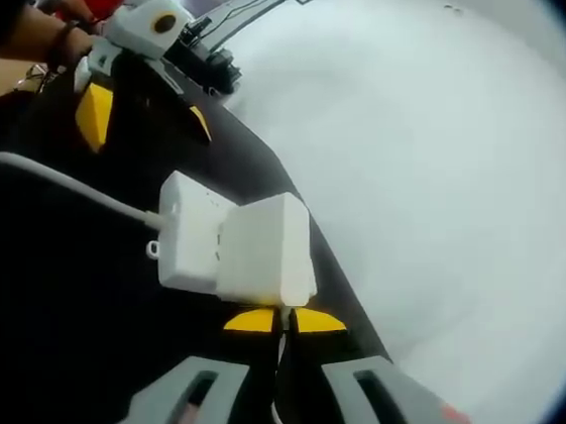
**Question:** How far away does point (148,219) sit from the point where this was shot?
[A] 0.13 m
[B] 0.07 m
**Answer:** A

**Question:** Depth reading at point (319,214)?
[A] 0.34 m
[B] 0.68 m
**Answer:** B

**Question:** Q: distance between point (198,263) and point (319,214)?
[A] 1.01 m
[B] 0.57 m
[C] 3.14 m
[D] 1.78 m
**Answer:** B

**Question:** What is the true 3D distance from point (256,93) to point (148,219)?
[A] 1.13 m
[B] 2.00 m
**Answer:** A

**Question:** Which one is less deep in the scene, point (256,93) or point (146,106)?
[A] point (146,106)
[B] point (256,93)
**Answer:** A

